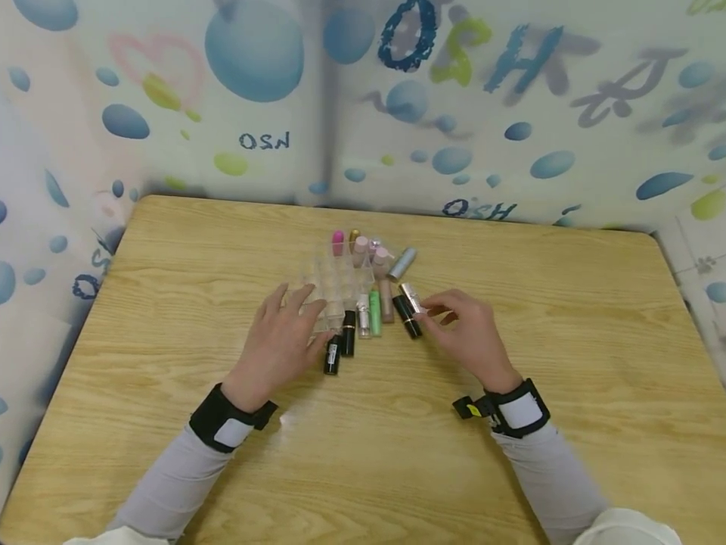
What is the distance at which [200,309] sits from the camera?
1.834ft

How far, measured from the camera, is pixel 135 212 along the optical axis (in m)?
0.628

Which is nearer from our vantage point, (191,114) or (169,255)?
(191,114)

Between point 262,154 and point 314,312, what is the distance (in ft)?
1.015

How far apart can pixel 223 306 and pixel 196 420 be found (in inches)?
9.00

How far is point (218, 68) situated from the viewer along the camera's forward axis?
0.436 meters

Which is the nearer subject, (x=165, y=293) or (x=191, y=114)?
(x=191, y=114)

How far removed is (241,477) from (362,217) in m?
0.504

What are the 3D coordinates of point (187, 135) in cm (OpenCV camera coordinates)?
(-27.4, -23.9, 53.5)

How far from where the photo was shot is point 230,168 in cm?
59.9

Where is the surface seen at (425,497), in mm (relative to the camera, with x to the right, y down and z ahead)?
(79, 323, 477)

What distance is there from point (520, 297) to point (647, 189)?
26.1 cm

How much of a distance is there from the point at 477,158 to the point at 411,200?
0.467 ft

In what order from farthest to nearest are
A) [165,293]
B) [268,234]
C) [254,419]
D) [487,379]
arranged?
[268,234] → [165,293] → [487,379] → [254,419]

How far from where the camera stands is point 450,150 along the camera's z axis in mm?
569

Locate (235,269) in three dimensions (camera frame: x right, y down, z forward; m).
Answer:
(-0.223, -0.005, 0.606)

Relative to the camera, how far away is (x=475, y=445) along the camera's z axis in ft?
1.685

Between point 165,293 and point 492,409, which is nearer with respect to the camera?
point 492,409

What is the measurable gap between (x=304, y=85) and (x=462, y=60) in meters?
0.198

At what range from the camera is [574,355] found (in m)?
0.611

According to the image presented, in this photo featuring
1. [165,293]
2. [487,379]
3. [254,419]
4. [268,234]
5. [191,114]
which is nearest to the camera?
[254,419]

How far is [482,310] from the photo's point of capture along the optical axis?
487 mm

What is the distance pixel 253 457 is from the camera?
1.550 ft
